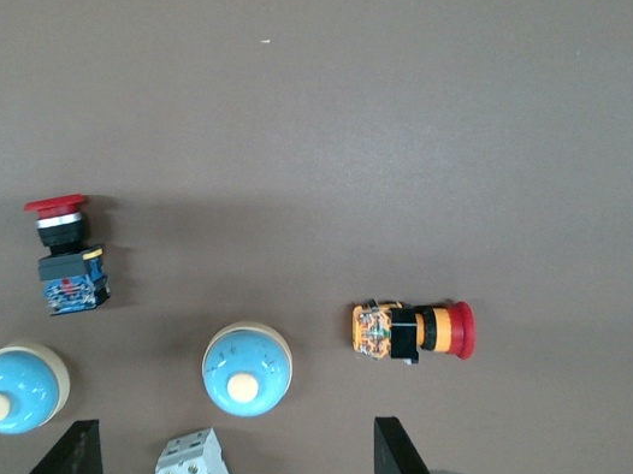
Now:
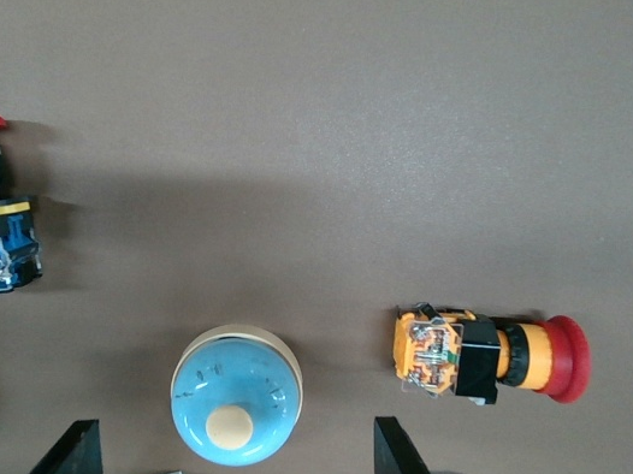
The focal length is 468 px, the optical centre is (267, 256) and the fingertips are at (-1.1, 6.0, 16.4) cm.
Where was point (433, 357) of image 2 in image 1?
[374, 334]
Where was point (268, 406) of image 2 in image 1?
[268, 373]
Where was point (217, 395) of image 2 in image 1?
[233, 368]
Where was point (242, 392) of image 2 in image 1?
[250, 364]
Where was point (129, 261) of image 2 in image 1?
[169, 282]
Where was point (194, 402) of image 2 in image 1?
[218, 373]
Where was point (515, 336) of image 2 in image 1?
[428, 316]
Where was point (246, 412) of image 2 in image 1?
[253, 378]
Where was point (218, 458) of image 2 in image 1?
[236, 411]
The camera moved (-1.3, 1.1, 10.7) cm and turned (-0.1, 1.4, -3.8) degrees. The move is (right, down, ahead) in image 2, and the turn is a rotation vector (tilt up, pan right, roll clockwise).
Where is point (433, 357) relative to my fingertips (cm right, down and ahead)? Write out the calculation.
Same point in image 1: (374, 334)
Lens distortion: small
Corrected for the turn = (374, 334) rotated by (0.1, -1.4, 3.8) degrees = (357, 339)
Disparity in x = 357 - 433 = -76 px
Pixels from centre = 357 - 267 = 90 px
Depth = (focal length · move right - pixels from centre · move ahead) / disparity = (468 · (-1.3) - 90 · 10.7) / (-76) = (-608.4 - 963) / (-76) = -1571.4 / (-76) = 20.7 cm
Right of the camera = (x - centre x) · depth / focal length = (433 - 267) · 20.7 / 468 = 7.3 cm
Down from the camera = (y - centre y) · depth / focal length = (357 - 256) · 20.7 / 468 = 4.5 cm
From the fingertips = (right, down, depth) - fingertips = (7.3, 4.5, 20.7) - (-1.1, 6.0, 16.4) = (8.4, -1.5, 4.3) cm
Is that point where the fingertips would close? no
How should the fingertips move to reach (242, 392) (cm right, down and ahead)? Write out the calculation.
Same point in image 1: (250, 364)
Lens distortion: small
Corrected for the turn = (250, 364) rotated by (0.1, -1.4, 3.8) degrees = (231, 362)
Disparity in y = 362 - 392 = -30 px
Pixels from centre = 362 - 256 = 106 px
Depth = (focal length · move down - pixels from centre · move ahead) / disparity = (468 · 1.1 - 106 · 10.7) / (-30) = (514.8 - 1134.2) / (-30) = -619.4 / (-30) = 20.6 cm
Right of the camera = (x - centre x) · depth / focal length = (242 - 267) · 20.6 / 468 = -1.1 cm
Down from the camera = (y - centre y) · depth / focal length = (392 - 256) · 20.6 / 468 = 6.0 cm
From the fingertips = (right, down, depth) - fingertips = (-1.1, 6.0, 20.6) - (-1.1, 6.0, 16.4) = (0.0, 0.0, 4.2) cm
Is that point where the fingertips would close? no
